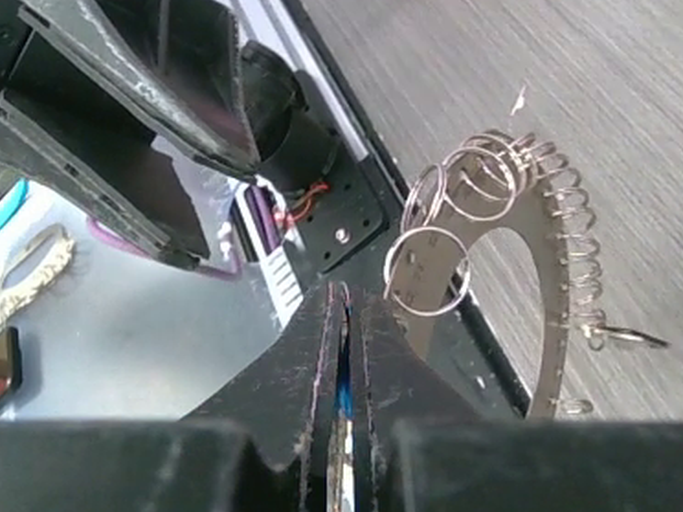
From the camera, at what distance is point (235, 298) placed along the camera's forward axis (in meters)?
0.599

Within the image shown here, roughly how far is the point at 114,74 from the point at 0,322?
2.357 feet

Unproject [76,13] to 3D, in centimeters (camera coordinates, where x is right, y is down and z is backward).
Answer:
(-6.8, -6.2, -18.2)

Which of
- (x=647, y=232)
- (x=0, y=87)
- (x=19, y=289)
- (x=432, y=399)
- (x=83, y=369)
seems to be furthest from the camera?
(x=19, y=289)

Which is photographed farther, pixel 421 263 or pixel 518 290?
pixel 518 290

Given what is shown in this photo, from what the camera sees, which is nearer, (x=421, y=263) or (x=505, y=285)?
(x=421, y=263)

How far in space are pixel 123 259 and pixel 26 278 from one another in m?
0.170

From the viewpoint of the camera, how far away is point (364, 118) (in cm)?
58.4

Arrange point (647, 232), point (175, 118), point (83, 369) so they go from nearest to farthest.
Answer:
point (175, 118)
point (647, 232)
point (83, 369)

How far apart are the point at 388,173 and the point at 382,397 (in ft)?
1.580

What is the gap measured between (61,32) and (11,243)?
765 millimetres

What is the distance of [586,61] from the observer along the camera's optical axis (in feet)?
1.547

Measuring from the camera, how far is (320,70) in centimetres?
62.9

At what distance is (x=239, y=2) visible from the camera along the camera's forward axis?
752mm

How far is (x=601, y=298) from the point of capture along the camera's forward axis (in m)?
0.414

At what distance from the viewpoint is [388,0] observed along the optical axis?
611 mm

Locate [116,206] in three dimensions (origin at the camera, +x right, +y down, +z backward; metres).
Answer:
(-0.058, -0.013, -0.187)

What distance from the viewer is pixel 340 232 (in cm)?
54.3

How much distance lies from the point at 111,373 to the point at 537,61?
458 millimetres

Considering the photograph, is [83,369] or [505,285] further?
[83,369]

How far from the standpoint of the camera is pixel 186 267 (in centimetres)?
19.1

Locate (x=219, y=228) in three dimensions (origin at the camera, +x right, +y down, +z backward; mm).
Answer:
(-109, -25, -644)

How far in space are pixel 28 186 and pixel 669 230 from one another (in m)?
0.767
